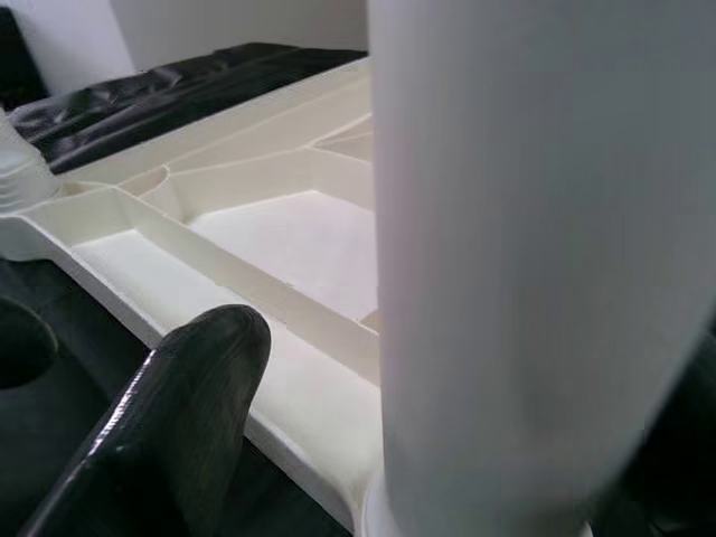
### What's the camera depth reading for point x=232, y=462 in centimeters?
7.3 centimeters.

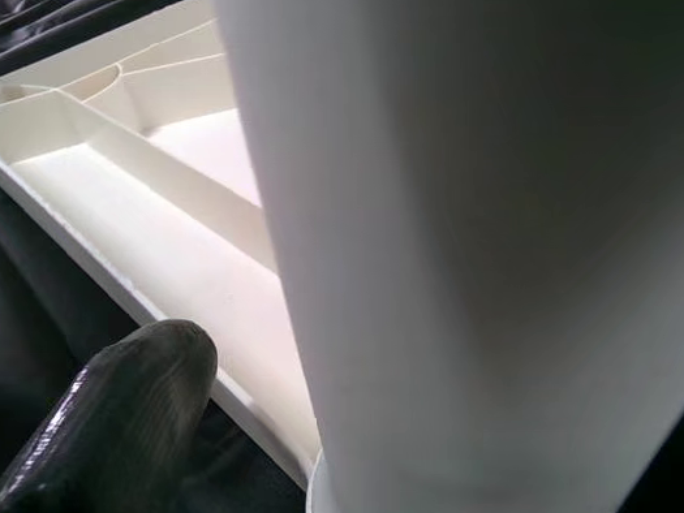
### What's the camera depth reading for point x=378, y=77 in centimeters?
4.3 centimeters.

